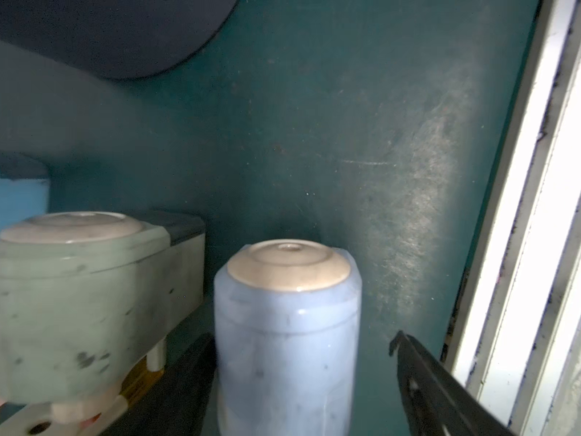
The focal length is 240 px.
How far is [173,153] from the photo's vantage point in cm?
17.0

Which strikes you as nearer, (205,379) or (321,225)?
(205,379)

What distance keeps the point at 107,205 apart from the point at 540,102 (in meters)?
0.282

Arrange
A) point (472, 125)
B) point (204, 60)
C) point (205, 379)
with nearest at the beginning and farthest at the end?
point (205, 379) < point (472, 125) < point (204, 60)

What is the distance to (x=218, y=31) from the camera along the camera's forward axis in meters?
0.154

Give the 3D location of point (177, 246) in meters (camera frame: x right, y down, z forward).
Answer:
(-0.061, 0.014, 0.138)

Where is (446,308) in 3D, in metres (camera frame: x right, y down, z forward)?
(0.099, 0.053, 0.149)

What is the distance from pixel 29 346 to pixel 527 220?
0.239 m

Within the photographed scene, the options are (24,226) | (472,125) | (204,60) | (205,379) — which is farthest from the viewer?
(204,60)

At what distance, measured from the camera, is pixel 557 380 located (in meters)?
0.139

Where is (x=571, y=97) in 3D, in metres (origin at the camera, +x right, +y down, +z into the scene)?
(0.154, -0.062, 0.122)

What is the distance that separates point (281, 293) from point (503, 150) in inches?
5.97

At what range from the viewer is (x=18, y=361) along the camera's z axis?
9.6 cm

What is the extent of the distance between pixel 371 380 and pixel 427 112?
164 millimetres

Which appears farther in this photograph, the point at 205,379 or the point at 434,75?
the point at 434,75

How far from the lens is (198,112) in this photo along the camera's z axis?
163 millimetres

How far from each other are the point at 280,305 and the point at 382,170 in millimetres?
108

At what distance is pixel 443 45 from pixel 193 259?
0.620ft

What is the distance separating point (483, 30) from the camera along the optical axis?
12.7 cm

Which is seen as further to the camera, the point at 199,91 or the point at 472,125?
the point at 199,91

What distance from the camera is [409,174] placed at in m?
0.143

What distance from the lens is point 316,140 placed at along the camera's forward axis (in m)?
0.151

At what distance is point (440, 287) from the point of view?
0.148 meters
